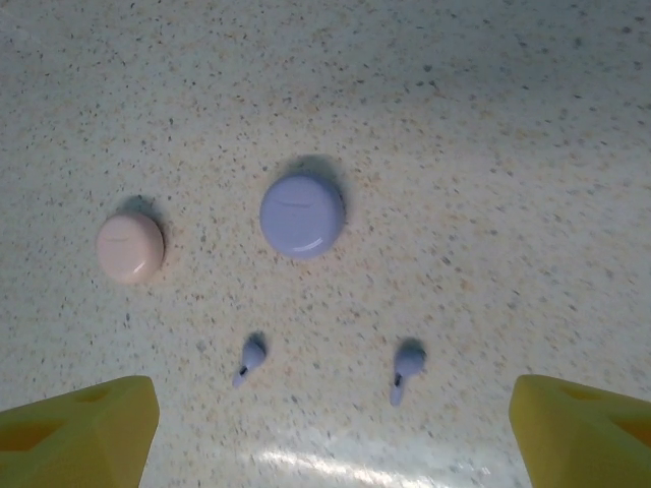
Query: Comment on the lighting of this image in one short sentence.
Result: The lighting is uneven, with a dim upper area and a bright glare near the bottom.
Query: How far off is the round pale-pink case at x=130, y=247 from whoever took this picture? Reply in plain English.
Result: It's 10.1 inches away.
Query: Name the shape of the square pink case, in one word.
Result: Round
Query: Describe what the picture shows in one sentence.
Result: Two smooth round cases, one purple-blue and one pale pink, lie with two purple-blue earbuds on a speckled surface, with yellow gripper fingers at the lower corners.
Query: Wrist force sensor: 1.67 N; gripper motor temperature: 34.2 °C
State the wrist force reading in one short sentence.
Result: The wrist force sensor reads 1.67 N.
